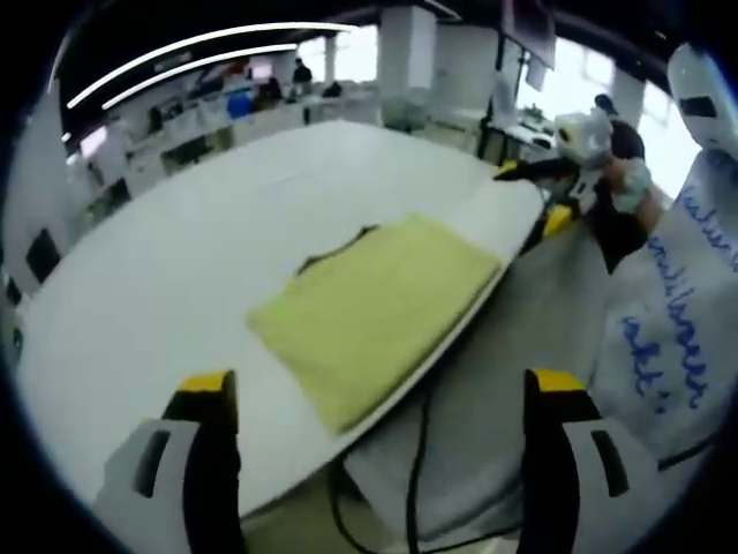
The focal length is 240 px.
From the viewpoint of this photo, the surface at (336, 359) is 27.2 cm away.
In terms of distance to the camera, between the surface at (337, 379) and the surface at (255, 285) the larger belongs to the surface at (255, 285).
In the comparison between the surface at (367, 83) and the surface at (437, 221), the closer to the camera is the surface at (437, 221).
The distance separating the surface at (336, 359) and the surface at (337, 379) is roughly 2.5 cm.
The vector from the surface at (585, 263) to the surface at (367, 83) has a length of 317.8 cm.
